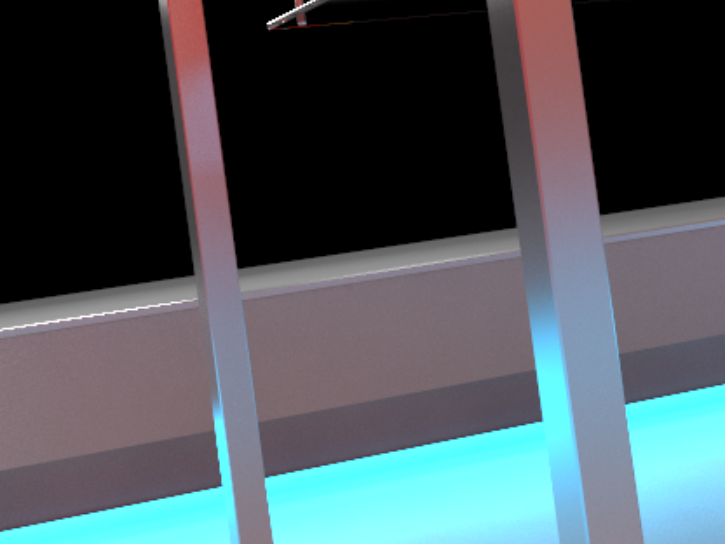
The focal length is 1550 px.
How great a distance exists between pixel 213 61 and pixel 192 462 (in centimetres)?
87

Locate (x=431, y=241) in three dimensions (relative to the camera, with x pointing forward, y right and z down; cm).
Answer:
(273, 12, -5)

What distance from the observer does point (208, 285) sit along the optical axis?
109cm

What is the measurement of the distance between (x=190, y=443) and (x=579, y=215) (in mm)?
1459

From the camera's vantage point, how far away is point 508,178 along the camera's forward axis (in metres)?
2.83

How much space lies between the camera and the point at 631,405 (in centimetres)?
220

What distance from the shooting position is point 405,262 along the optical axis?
2.08m

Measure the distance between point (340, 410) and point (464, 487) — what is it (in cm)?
33

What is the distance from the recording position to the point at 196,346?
5.91 feet

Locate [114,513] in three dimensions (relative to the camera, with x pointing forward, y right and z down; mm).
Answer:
(1932, -305, 295)

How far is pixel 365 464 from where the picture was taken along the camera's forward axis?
6.65ft

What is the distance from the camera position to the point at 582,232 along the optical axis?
1.96 ft

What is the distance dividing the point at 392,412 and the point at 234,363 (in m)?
1.03

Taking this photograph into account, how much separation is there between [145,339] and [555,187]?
1235 millimetres

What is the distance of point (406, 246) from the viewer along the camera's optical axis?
2.64 m

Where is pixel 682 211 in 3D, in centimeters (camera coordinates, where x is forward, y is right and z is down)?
(254, 53, -10)

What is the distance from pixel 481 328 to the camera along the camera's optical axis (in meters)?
1.93

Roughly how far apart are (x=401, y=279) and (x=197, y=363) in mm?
272
